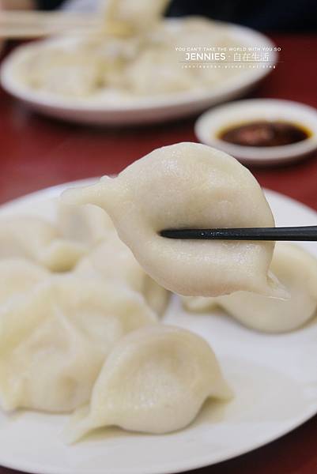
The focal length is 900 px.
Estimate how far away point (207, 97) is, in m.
0.67
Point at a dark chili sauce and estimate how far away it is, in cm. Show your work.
Pixel: (264, 133)
Edge pixels: (218, 134), (310, 133)
Apparent span = sqrt((310 - 218)**2 + (134 - 133)**2) = 92 px
Physical span ~ 6.5 cm
Depth = focal length * physical span / apparent span = 900 * 6.5 / 92 = 63.6 cm
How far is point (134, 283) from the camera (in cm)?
49.8
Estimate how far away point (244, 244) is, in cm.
36.3
